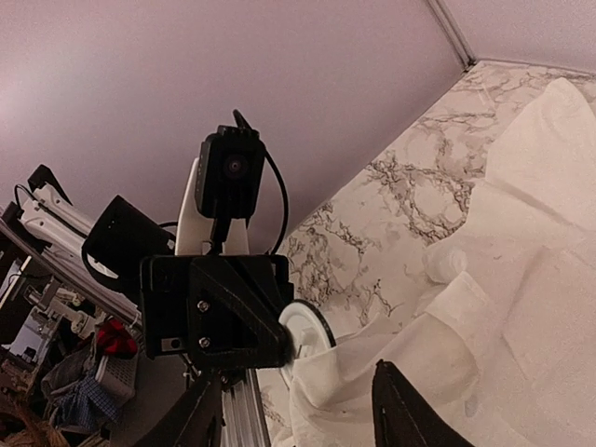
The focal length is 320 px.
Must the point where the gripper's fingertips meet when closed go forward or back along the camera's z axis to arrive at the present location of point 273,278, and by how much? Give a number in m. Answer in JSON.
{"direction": "forward", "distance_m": 0.078}

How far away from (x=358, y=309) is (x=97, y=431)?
707 mm

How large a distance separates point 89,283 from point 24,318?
42.6cm

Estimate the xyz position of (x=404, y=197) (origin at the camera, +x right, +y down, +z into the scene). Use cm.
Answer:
(17.4, -3.6, 46.8)

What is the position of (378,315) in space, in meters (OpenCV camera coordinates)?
(0.106, 0.113, 0.366)

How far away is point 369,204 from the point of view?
521mm

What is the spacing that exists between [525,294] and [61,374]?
91.4 cm

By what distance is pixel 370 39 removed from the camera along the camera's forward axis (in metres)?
0.577

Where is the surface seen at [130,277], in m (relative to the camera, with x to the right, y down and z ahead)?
(-0.129, 0.045, 0.236)

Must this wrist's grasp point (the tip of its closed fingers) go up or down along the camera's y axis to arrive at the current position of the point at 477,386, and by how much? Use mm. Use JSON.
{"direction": "down", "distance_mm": 80}

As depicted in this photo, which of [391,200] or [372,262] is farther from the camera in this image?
[391,200]

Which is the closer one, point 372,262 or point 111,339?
point 372,262

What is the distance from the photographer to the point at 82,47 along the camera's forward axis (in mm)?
450

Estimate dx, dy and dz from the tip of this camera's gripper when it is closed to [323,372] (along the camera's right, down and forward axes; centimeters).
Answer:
(1.0, 0.1, 0.9)

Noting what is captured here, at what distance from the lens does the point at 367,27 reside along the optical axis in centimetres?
56.5

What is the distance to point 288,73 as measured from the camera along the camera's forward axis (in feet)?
1.883

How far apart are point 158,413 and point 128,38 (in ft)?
2.349

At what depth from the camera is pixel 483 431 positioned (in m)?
0.182

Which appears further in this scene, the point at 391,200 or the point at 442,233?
the point at 391,200

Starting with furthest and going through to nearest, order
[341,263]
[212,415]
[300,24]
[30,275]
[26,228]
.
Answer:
[30,275]
[300,24]
[341,263]
[26,228]
[212,415]

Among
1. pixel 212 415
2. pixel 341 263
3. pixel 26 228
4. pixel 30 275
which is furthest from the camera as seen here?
pixel 30 275

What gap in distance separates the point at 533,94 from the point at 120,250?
0.595 meters

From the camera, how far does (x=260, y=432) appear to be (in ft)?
1.159

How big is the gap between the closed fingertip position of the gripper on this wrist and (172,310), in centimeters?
11.2

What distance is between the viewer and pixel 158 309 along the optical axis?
176 millimetres

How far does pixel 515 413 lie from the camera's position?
17.9cm

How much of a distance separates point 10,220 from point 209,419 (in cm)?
40.6
